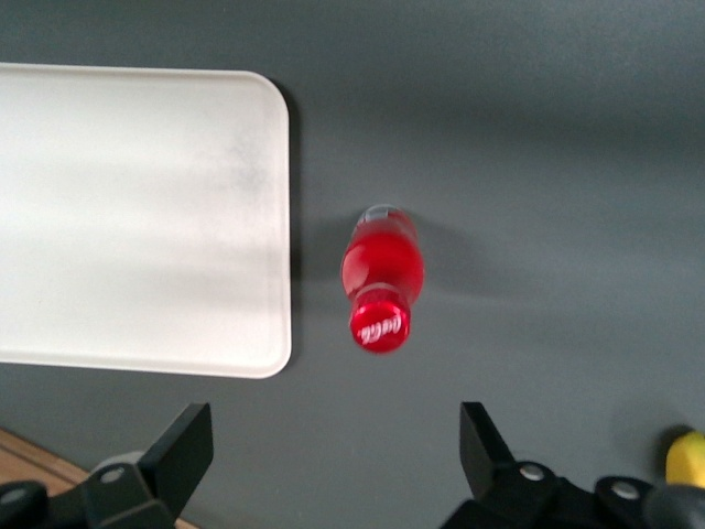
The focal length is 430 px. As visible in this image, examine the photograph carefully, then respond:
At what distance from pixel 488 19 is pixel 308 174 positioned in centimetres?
17.9

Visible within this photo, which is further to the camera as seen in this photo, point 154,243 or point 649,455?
point 649,455

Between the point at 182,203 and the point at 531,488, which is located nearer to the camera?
the point at 531,488

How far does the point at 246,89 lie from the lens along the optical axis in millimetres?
333

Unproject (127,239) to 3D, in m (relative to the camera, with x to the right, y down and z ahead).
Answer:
(-0.205, -0.023, 0.376)

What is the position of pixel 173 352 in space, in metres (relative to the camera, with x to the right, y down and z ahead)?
(-0.177, 0.084, 0.406)

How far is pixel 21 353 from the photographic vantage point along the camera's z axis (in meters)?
0.414

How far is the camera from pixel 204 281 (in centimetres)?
38.3

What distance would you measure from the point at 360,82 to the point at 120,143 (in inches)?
8.09

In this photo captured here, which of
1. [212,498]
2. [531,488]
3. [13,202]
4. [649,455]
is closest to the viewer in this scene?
[531,488]

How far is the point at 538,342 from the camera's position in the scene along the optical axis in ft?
1.275

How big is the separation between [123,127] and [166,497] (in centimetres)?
32.8

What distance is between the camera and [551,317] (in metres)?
0.381

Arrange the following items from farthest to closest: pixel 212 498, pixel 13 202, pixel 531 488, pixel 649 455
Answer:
pixel 212 498 > pixel 649 455 > pixel 13 202 > pixel 531 488

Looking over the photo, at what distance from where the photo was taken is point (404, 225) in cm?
31.1

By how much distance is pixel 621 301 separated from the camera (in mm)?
374

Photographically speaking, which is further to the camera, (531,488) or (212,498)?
(212,498)

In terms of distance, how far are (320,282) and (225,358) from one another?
0.121 metres

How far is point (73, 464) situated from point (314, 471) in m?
0.262

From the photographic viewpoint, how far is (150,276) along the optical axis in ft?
1.262

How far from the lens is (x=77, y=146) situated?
13.92 inches

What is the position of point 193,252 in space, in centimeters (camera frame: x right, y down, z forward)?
(-14.6, -1.1, 37.6)

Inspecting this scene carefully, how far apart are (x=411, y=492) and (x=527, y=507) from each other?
0.412 m
